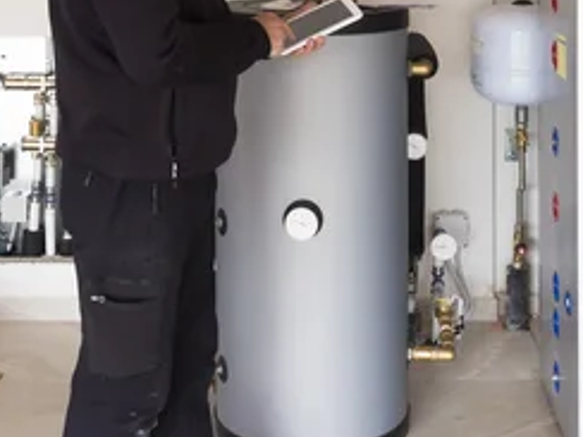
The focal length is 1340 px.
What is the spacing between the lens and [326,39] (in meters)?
2.69

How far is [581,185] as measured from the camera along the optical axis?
274cm

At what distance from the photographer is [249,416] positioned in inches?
117

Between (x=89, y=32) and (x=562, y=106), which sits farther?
(x=562, y=106)

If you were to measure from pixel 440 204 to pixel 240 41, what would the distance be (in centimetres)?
187

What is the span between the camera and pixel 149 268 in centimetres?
219

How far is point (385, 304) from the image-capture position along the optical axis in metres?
2.99

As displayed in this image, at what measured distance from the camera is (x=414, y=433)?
316cm

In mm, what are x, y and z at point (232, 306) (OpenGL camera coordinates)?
(-127, -191, -2921)

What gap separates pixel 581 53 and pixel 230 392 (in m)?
1.06

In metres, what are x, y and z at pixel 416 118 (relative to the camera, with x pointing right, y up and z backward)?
(0.31, 0.25, -3.33)

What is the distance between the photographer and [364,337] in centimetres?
295

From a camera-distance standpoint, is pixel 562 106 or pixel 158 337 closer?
pixel 158 337

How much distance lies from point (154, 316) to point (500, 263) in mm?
1985

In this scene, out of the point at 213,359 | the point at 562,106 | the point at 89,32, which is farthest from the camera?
the point at 562,106

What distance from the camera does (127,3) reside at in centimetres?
202

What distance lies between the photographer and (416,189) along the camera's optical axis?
3522mm

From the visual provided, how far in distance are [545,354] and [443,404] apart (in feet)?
0.92

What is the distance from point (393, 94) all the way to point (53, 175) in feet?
5.02

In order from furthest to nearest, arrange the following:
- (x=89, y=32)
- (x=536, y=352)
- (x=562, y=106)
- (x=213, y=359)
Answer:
(x=536, y=352), (x=562, y=106), (x=213, y=359), (x=89, y=32)

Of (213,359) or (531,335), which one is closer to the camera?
(213,359)

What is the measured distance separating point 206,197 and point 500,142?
175 centimetres

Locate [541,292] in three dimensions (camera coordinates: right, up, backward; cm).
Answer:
(61, -18, -332)
